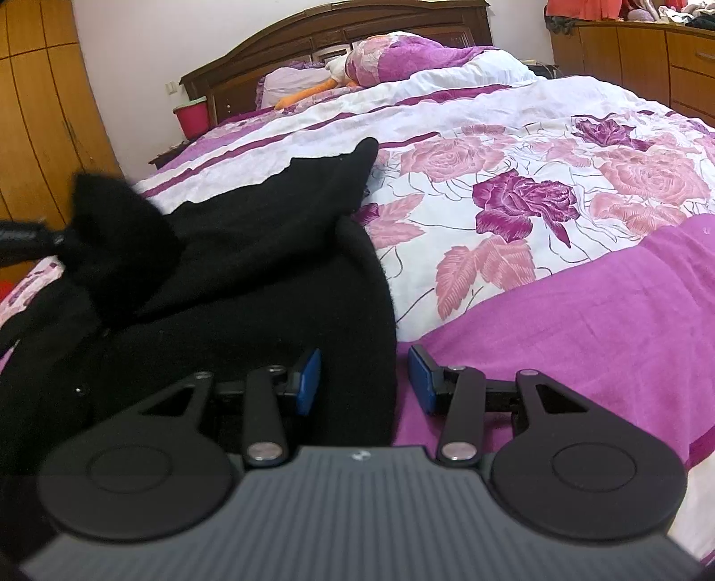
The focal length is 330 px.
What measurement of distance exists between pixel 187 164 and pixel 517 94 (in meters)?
0.936

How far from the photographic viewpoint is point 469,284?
161mm

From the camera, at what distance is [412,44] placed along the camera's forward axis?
91.9cm

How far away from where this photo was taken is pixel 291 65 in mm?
1758

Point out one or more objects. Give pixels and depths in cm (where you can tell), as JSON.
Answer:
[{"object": "wooden dresser", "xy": [647, 58]}, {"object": "orange plush toy", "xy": [309, 93]}, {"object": "wooden wardrobe", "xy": [40, 111]}, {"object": "garment", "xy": [267, 277], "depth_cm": 20.5}, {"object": "dark wooden headboard", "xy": [330, 31], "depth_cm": 169.2}, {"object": "red bucket", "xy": [192, 116], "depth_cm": 181.6}]

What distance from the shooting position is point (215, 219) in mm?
322

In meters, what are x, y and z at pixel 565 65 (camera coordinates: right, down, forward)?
(1.360, -1.408, 1.579)

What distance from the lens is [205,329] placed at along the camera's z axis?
0.164 metres

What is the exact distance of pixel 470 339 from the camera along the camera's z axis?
0.448 ft

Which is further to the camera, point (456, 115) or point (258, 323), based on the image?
point (456, 115)

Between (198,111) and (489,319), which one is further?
(198,111)

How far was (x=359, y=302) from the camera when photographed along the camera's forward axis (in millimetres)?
154

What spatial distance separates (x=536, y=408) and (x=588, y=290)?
107 millimetres

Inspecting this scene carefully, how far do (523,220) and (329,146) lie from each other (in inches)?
12.81

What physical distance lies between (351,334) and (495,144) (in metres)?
0.277

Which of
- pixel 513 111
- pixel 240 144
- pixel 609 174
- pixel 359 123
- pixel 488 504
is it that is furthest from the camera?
pixel 240 144

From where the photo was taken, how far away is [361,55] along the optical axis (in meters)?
1.026

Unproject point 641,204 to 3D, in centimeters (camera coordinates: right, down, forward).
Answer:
(21.4, -5.4, 18.5)
